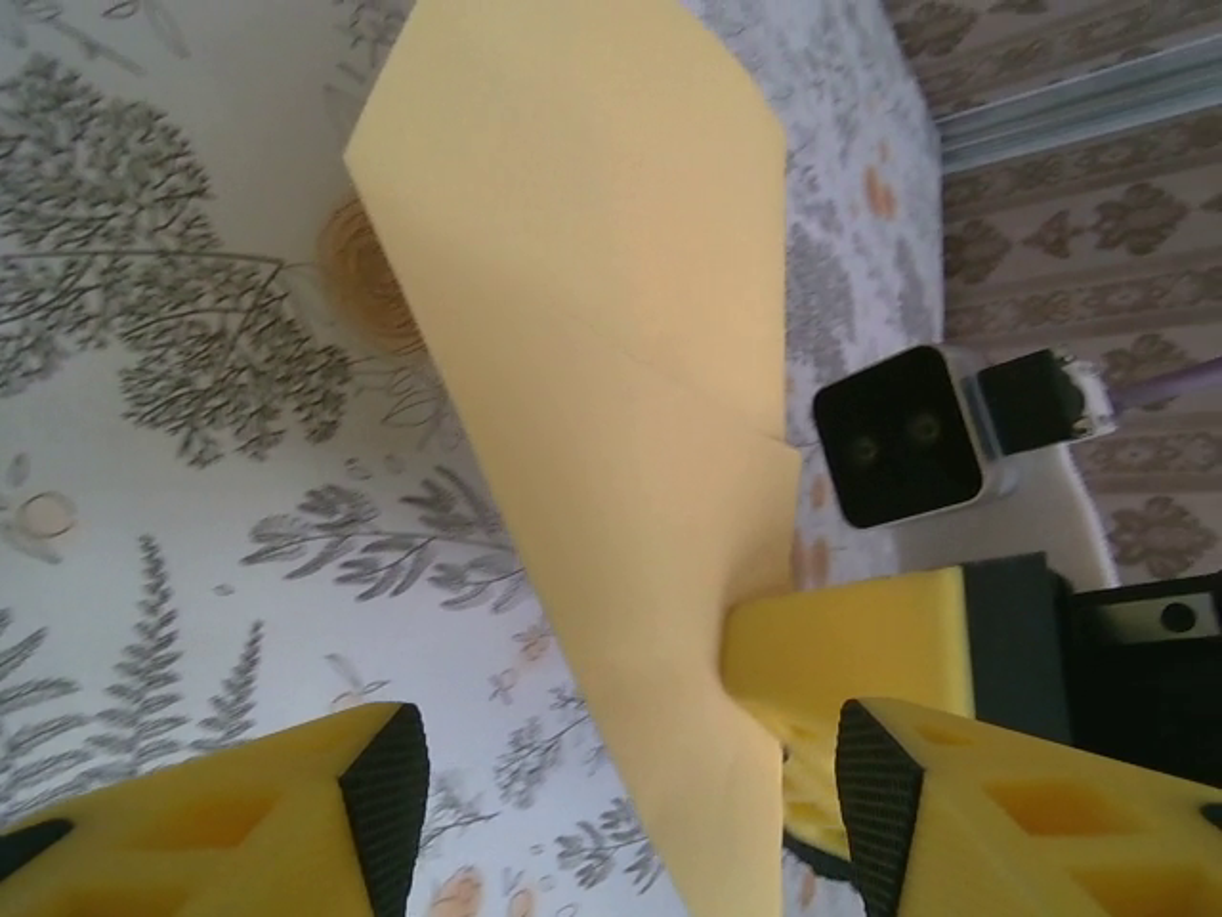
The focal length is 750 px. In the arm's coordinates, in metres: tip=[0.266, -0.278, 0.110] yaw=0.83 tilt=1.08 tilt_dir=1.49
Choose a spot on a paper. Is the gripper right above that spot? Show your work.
Paper: at (611, 383)
Where the gripper would land: (231, 670)
Error right in the image ≈ 0.011 m
Error up in the image ≈ 0.048 m
Image right, in the arm's axes = (cos(yaw), sin(yaw)) = (cos(0.83), sin(0.83)) = (0.675, 0.738)
Image up, in the arm's axes = (-sin(yaw), cos(yaw)) = (-0.738, 0.675)
Move = error right * image right + error up * image up = 0.011 * (0.675, 0.738) + 0.048 * (-0.738, 0.675) = (-0.028, 0.041) m
Target = tip + move = (0.266, -0.278) + (-0.028, 0.041) = (0.238, -0.237) m
Distance to move = sqrt((-0.028)^2 + 0.041^2) = 0.050 m
Lined up (within 0.02 m)? 0.050 >= 0.02, so no
